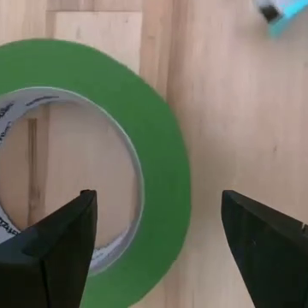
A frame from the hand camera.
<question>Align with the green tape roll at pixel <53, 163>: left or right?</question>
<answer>Left</answer>
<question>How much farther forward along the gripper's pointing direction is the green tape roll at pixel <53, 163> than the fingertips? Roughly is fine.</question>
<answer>3 centimeters</answer>
